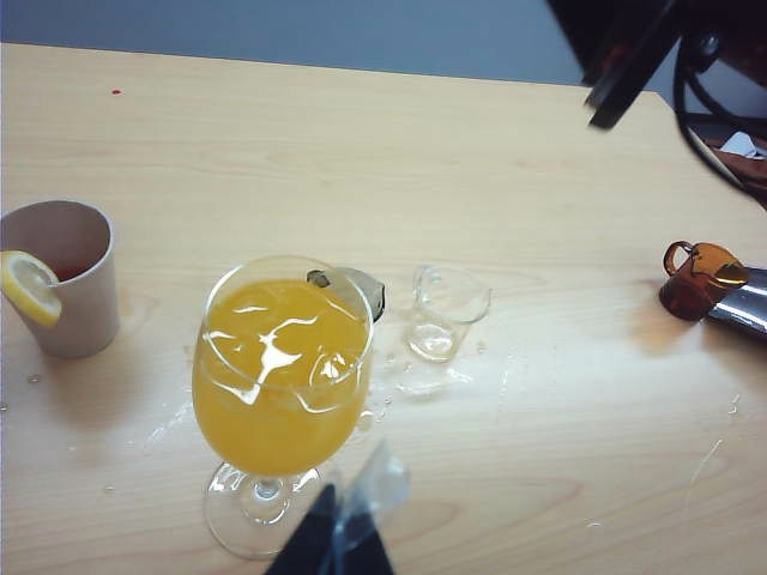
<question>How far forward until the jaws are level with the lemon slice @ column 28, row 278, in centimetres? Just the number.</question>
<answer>20.2</answer>
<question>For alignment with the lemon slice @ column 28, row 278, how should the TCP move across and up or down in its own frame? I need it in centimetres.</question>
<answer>left 19.5 / down 6.3</answer>
